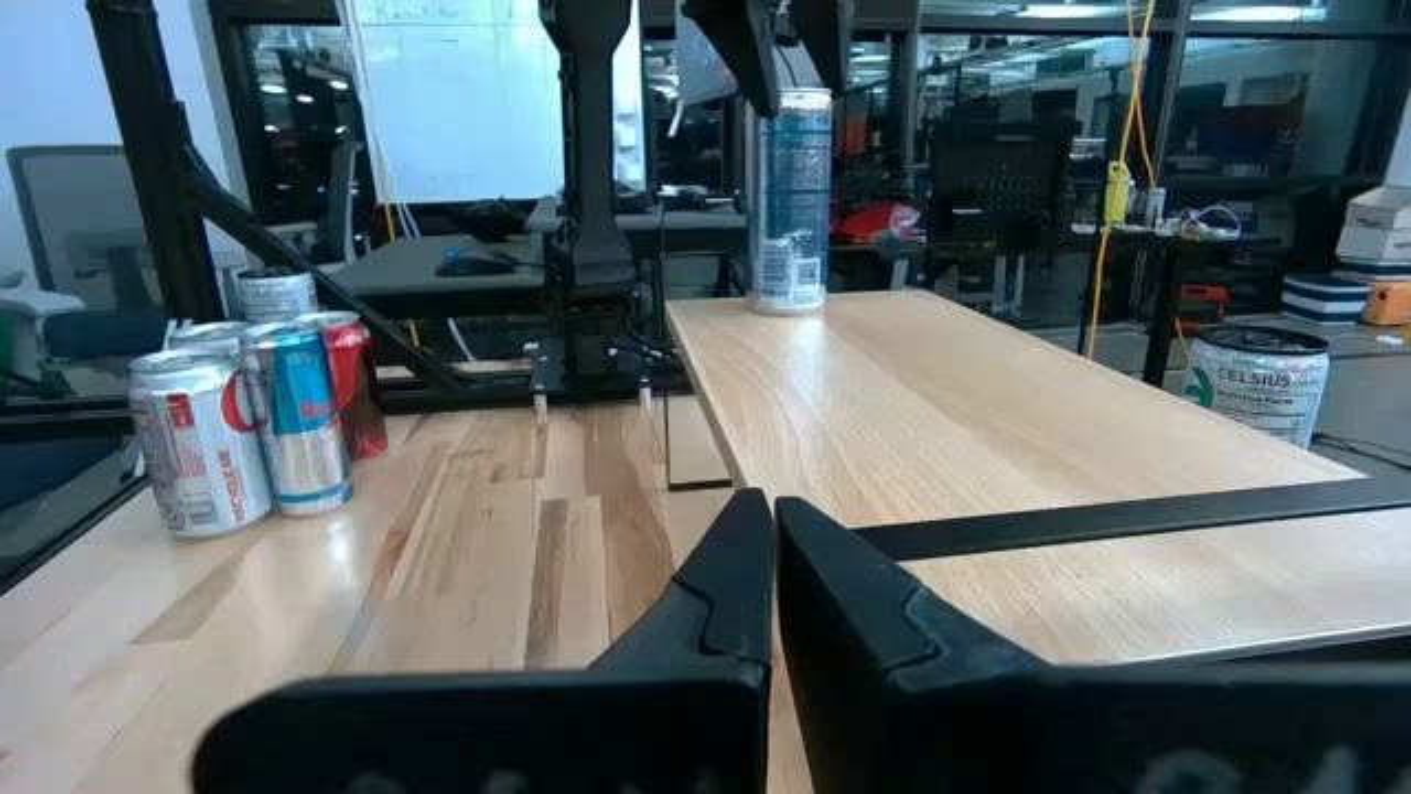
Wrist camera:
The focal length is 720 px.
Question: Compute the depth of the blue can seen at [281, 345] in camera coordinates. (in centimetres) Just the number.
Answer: 49.3

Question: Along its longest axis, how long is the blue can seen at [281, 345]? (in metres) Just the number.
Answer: 0.140

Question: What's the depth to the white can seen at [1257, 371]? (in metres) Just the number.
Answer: 0.339

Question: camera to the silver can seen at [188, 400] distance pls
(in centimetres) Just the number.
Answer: 45.4

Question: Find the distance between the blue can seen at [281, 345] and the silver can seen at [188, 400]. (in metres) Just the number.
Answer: 0.065

